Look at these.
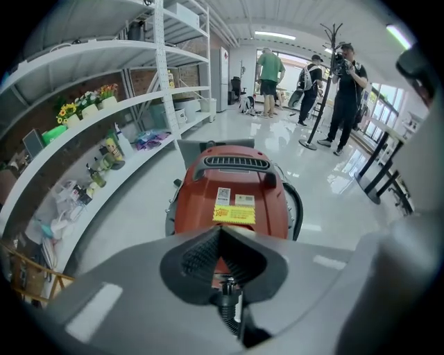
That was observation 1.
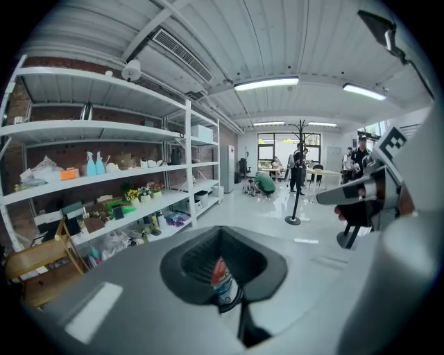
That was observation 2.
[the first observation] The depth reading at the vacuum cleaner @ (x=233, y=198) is 151 mm.
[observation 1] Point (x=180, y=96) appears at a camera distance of 1445 mm.
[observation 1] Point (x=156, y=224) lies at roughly 505 mm from the camera.
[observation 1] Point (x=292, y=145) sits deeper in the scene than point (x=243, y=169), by 1032 mm.
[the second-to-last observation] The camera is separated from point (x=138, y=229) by 472 mm.
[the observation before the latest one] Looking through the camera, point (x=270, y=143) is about 1180 mm away.
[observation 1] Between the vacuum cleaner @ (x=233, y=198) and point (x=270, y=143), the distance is 1267 mm.
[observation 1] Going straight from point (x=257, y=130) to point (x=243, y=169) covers 1572 mm.
